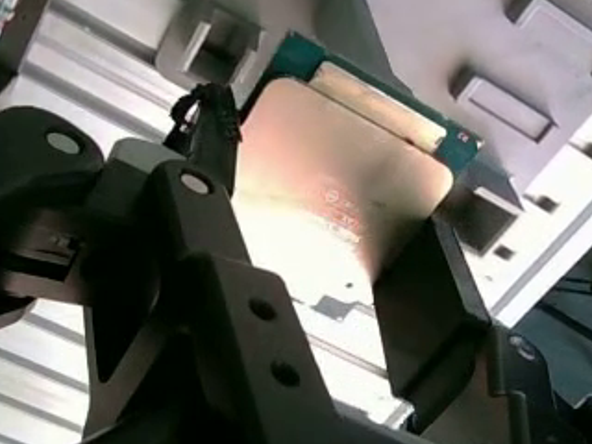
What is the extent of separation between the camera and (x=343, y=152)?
0.492 feet

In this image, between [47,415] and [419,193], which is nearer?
[419,193]

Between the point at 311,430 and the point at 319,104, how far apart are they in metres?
0.08

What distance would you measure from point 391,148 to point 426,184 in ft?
0.04

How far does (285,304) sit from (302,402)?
0.057ft

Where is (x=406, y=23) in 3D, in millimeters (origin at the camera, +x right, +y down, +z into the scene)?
(55, -100, 375)

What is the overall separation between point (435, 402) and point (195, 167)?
0.195 ft

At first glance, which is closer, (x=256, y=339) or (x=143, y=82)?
(x=256, y=339)

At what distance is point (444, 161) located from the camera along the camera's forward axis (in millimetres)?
150

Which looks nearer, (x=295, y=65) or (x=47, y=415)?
(x=295, y=65)

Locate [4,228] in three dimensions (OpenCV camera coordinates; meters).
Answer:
(-0.040, 0.001, 0.099)

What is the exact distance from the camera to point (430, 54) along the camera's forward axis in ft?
1.26

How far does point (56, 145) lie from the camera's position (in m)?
0.11

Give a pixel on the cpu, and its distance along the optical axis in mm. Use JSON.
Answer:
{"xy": [345, 182], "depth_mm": 153}

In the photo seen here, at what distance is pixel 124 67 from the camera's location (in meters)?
0.39

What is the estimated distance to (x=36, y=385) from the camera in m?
0.51

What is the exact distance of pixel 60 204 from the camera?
105 millimetres

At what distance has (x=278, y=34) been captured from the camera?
377mm
